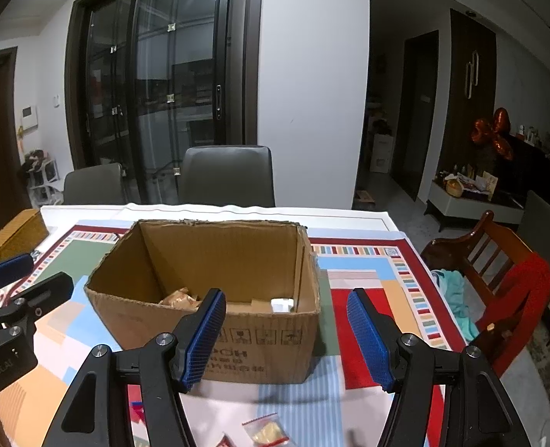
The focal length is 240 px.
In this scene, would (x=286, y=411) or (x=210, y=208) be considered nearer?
(x=286, y=411)

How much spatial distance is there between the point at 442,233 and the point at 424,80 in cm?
185.0

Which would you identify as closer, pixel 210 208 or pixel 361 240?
pixel 361 240

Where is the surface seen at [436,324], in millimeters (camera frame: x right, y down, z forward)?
(268, 169, 307)

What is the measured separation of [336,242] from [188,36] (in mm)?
1488

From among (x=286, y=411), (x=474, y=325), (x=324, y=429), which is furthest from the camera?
(x=474, y=325)

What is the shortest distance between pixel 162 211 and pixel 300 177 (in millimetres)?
918

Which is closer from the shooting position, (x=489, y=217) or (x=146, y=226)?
(x=146, y=226)

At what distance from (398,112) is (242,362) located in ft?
11.614

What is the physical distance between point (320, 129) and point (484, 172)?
2.008m

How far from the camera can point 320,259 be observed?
1.553 ft

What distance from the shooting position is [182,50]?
1122 millimetres

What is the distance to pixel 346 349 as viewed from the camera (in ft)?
0.957

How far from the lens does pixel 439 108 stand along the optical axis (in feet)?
6.037

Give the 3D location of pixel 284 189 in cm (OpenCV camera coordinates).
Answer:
(5.8, -20.7, 144.2)

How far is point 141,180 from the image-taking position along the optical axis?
1595 mm

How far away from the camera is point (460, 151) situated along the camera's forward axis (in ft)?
5.974

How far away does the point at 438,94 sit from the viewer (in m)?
1.788

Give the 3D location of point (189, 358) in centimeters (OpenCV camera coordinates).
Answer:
(-2.9, 4.5, 6.8)

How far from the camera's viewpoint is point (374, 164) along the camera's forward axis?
3.243 metres

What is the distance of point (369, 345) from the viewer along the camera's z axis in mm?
81

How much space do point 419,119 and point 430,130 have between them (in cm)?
33.8

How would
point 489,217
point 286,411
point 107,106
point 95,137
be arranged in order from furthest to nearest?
1. point 95,137
2. point 107,106
3. point 489,217
4. point 286,411
